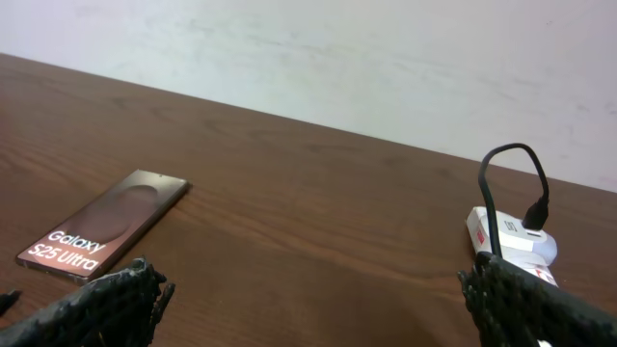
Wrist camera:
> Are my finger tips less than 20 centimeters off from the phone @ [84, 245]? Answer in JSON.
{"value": false}
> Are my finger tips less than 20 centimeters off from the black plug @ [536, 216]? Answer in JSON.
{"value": false}
